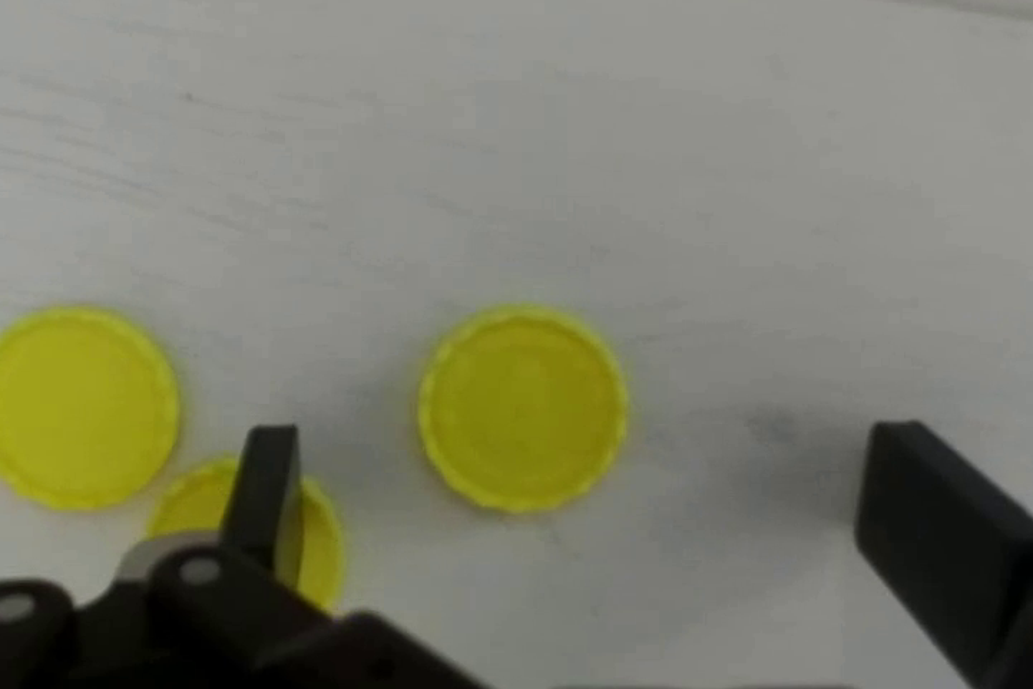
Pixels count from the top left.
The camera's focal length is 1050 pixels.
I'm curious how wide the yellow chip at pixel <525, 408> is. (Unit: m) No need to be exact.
0.03 m
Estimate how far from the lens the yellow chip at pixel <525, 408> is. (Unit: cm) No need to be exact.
16 cm
